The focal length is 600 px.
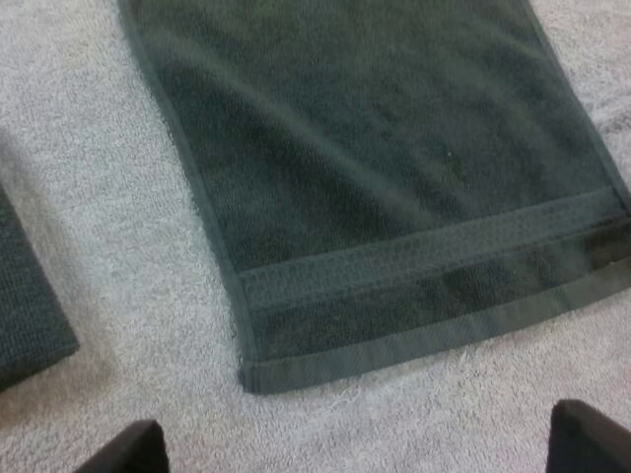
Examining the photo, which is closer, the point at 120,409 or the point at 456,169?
the point at 120,409

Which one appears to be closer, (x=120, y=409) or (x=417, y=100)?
(x=120, y=409)

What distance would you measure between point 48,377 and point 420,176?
8.87 inches

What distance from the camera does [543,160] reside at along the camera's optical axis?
1.247 feet

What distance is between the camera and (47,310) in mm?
259

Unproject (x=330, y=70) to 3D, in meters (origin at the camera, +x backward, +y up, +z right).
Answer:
(-0.362, 0.106, 0.001)

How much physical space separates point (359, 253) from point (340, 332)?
46mm

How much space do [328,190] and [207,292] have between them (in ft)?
0.291

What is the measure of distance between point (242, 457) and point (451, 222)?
6.88 inches

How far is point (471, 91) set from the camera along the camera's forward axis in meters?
0.382

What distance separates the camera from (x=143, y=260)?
310 millimetres

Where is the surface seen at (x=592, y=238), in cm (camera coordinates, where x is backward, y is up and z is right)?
(-37.2, 0.5, 16.2)

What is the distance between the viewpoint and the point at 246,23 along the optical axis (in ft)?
1.178

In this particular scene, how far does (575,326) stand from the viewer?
356mm

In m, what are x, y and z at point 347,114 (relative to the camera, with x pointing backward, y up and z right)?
(-0.357, 0.079, 0.011)

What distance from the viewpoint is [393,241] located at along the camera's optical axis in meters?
0.343

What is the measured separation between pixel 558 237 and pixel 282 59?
0.198m

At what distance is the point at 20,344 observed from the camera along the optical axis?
24.6 centimetres

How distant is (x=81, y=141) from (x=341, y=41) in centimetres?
16.3

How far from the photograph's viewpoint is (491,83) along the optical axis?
387mm
